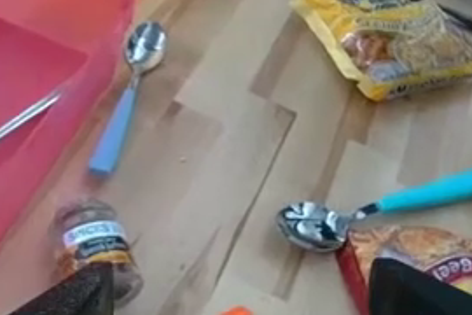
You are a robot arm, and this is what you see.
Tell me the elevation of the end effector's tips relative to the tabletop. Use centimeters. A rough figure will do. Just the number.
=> 21
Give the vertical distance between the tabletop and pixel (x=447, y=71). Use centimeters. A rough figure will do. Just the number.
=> 3
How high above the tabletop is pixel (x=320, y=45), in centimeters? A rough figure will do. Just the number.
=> 0
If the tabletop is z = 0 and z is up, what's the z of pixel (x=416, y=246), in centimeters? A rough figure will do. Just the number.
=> 3
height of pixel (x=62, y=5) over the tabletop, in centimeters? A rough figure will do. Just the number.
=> 3
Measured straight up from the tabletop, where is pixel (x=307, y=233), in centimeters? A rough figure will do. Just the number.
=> 2
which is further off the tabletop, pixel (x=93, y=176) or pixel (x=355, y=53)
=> pixel (x=355, y=53)
